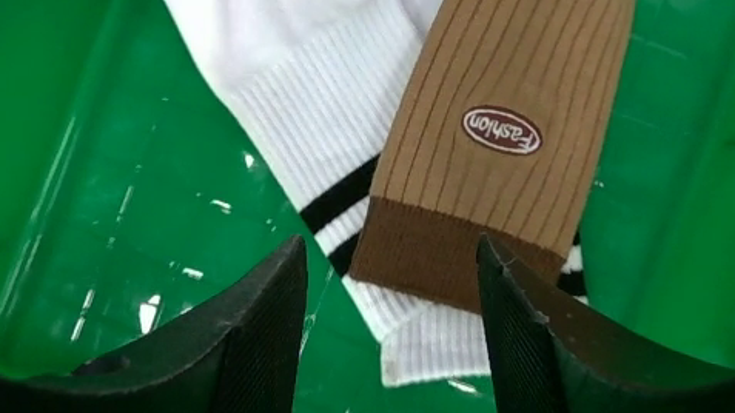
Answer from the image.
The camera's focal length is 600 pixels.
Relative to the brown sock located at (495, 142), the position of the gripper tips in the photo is lower.
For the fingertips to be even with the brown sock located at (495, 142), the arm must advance 5 centimeters.
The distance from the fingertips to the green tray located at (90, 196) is 13 centimeters.
